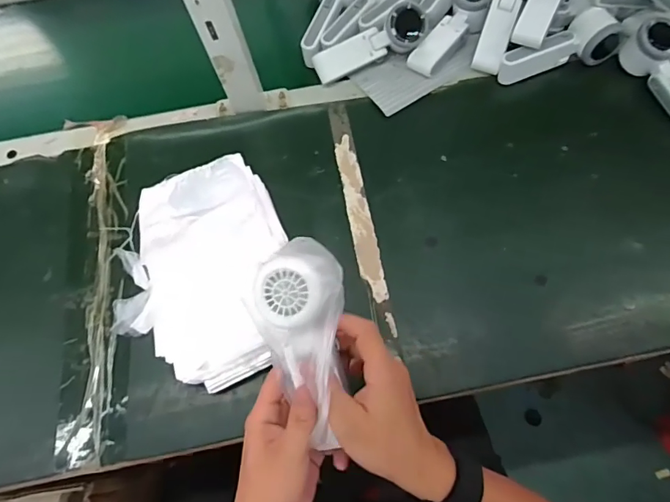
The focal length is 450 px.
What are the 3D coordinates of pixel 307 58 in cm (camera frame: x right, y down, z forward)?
(-3.8, -26.9, 63.0)

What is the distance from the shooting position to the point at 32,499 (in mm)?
719

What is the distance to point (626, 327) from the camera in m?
0.46

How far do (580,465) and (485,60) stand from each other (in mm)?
1014

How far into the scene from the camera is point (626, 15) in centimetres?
60.0

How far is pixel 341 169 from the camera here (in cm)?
57.8

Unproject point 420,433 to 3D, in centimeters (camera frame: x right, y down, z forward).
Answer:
(6.9, 14.6, 35.3)

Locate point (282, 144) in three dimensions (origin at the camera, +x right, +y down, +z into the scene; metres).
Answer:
(-0.068, -0.139, 0.591)

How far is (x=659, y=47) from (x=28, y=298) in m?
0.84

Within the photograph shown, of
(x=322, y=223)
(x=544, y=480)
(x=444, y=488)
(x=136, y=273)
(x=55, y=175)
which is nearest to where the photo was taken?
(x=444, y=488)

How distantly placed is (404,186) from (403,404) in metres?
0.30

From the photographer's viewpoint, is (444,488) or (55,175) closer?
(444,488)

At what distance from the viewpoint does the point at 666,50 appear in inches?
21.49

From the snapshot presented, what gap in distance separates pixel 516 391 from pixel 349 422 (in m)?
0.94

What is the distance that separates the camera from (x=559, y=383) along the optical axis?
43.35 inches

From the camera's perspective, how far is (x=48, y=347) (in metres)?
0.53

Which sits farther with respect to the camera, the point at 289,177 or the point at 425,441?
the point at 289,177

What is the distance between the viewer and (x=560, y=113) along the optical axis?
0.60m

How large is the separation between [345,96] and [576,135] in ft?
1.04

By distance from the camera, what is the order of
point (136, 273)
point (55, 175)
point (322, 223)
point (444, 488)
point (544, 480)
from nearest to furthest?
1. point (444, 488)
2. point (136, 273)
3. point (322, 223)
4. point (55, 175)
5. point (544, 480)

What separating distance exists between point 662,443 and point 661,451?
0.02 meters

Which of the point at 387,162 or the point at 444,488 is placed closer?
the point at 444,488

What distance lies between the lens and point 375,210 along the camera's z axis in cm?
55.7
